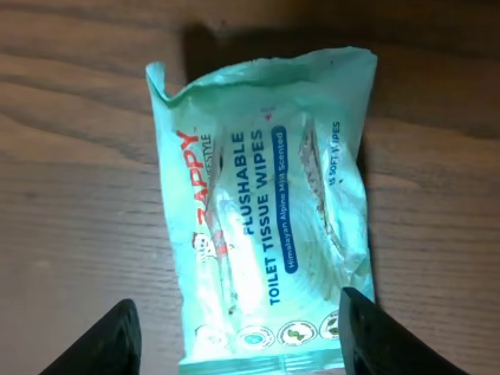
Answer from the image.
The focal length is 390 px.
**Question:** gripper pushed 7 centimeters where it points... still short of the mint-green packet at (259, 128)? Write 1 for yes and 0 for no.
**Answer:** 0

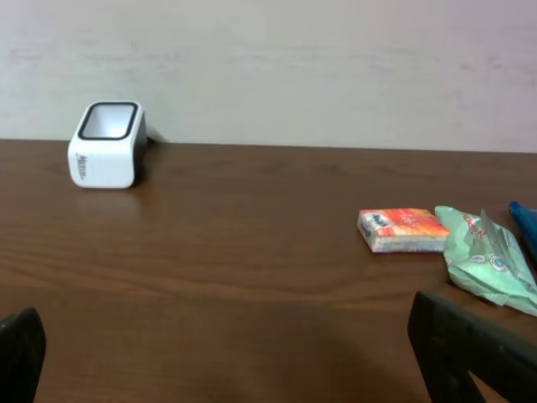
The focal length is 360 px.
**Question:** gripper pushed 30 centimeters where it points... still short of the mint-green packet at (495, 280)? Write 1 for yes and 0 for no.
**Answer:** 0

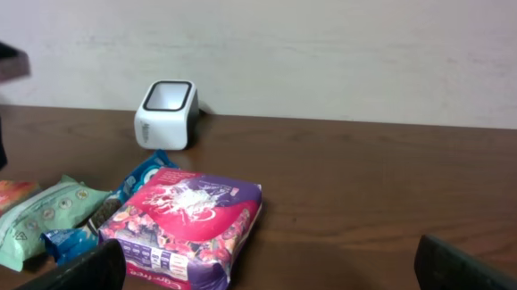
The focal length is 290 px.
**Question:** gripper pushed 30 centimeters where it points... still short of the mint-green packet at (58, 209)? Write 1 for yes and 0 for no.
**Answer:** 0

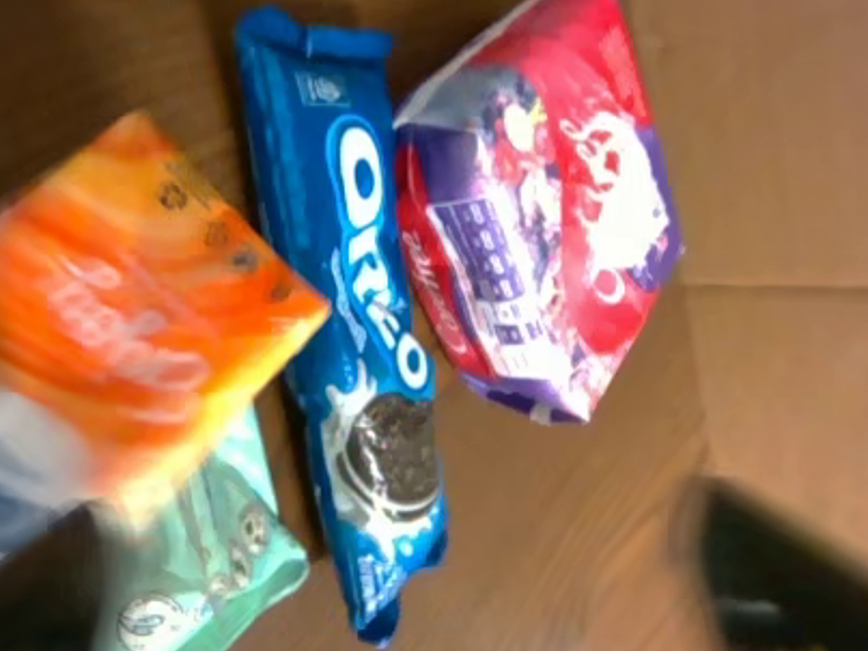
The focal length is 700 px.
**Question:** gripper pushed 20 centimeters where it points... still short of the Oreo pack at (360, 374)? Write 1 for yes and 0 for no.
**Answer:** 0

